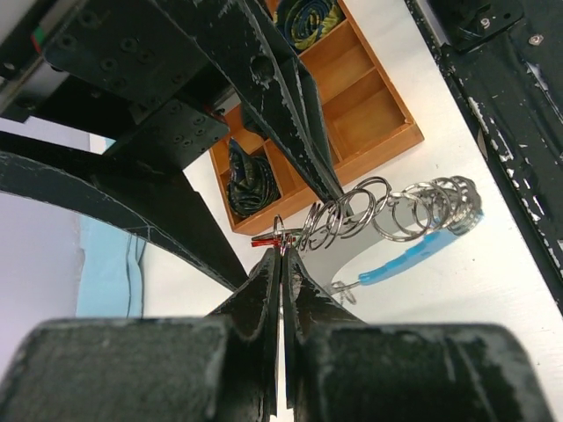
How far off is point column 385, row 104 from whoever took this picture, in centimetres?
42.1 centimetres
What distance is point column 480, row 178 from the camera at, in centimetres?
35.6 centimetres
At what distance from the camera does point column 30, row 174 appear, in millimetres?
119 millimetres
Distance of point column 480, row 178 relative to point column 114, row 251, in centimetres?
58.2 centimetres
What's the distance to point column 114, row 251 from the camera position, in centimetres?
61.2 centimetres
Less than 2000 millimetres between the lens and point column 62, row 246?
Yes
